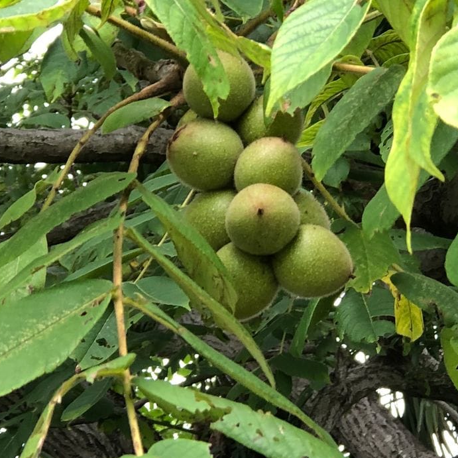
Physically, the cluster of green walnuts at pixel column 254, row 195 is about 0.128 m in length.
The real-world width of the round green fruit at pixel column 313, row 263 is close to 0.039 m.
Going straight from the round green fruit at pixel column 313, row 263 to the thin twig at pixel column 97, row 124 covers 0.133 m.
